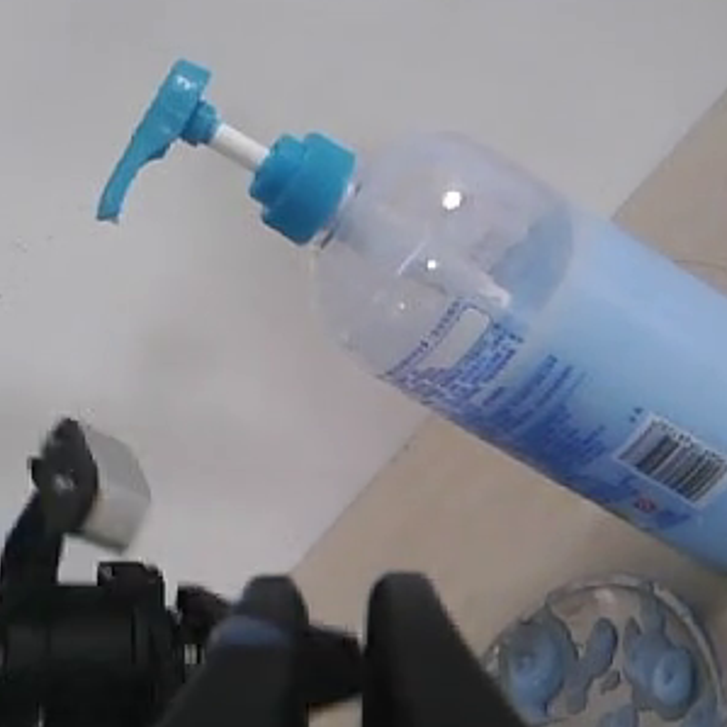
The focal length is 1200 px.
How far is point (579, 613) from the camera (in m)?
0.491
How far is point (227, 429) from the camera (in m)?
0.774
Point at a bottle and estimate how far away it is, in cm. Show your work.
Location: (611, 368)
Edge pixels: (433, 409), (557, 194)
Apparent size = √((557 - 433)² + (409 - 194)²) = 248 px
True size ≈ 8.1 cm
Depth = focal length × true size / apparent size = 1200 × 8.1 / 248 = 39.2 cm
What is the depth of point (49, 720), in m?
0.458
